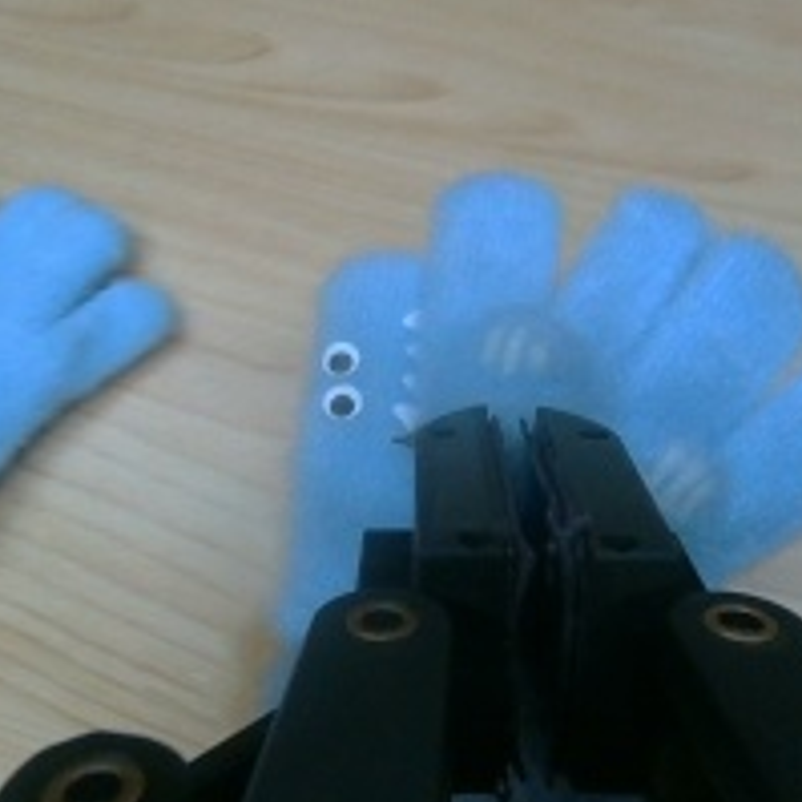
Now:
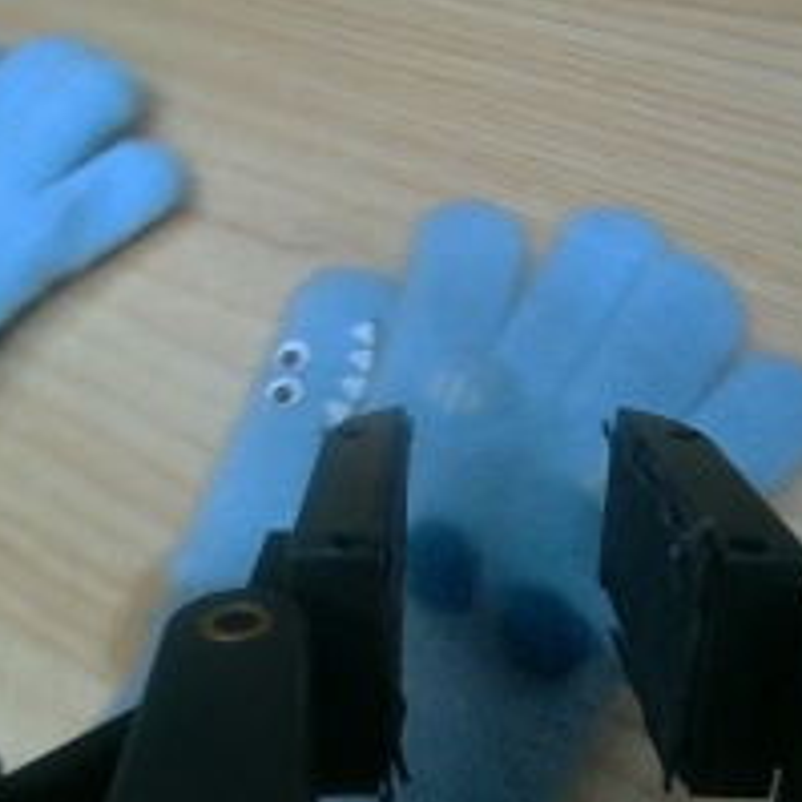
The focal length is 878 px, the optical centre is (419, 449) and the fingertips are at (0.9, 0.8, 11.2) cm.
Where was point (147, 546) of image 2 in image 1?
[168, 632]
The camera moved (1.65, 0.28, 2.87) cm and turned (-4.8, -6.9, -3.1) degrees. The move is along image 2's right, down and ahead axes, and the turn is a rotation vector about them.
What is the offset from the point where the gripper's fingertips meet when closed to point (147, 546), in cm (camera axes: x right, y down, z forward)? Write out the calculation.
In image 1: (168, 632)
Lens distortion: small
Corrected for the turn = (168, 632) rotated by (4.8, 6.9, 3.1) degrees = (274, 542)
Disparity in x = 274 - 147 = 127 px
Pixels from centre = 274 - 419 = -145 px
Depth = (focal length · move right - pixels from centre · move ahead) / disparity = (878 · 1.65 - (-145) · 2.87) / 127 = (1448.7 - (-416.15)) / 127 = 1864.85 / 127 = 14.7 cm
Right of the camera = (x - centre x) · depth / focal length = (147 - 419) · 14.7 / 878 = -4.6 cm
Down from the camera = (y - centre y) · depth / focal length = (546 - 449) · 14.7 / 878 = 1.6 cm
Offset = (right, down, depth) - fingertips = (-4.6, 1.6, 14.7) - (0.9, 0.8, 11.2) = (-5.5, 0.8, 3.5) cm
Between the fingers? no
